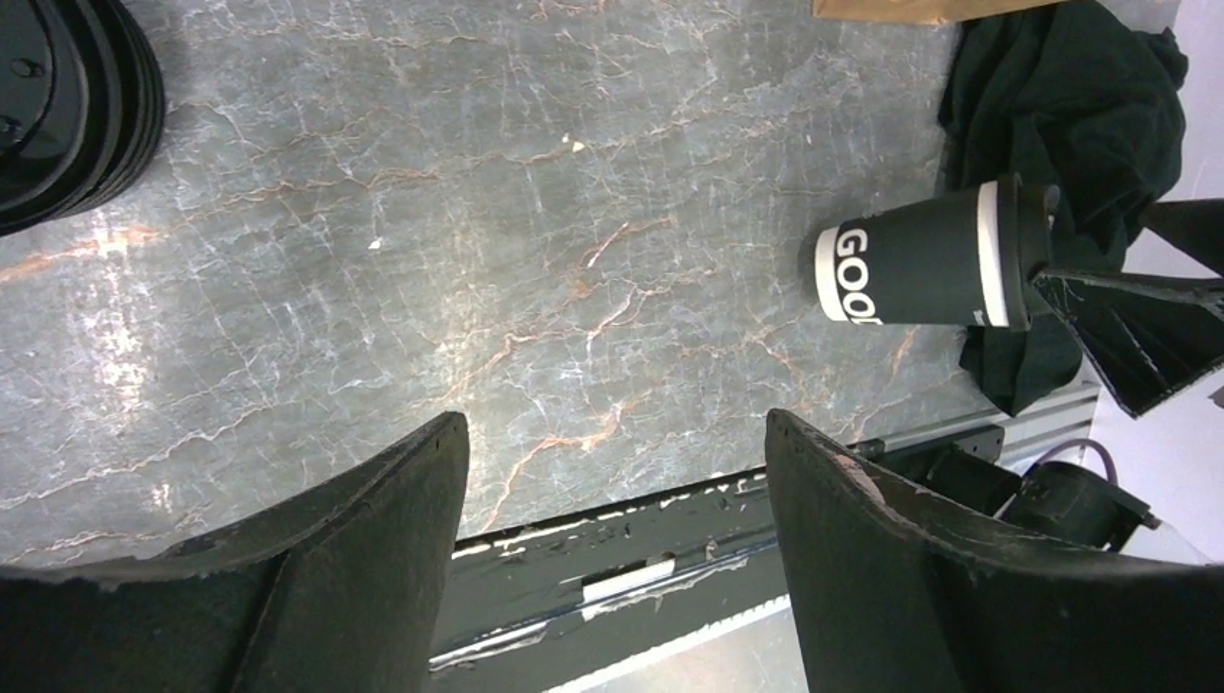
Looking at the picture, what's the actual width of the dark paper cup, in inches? 2.8 inches.
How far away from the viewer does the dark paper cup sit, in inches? 13.5 inches.
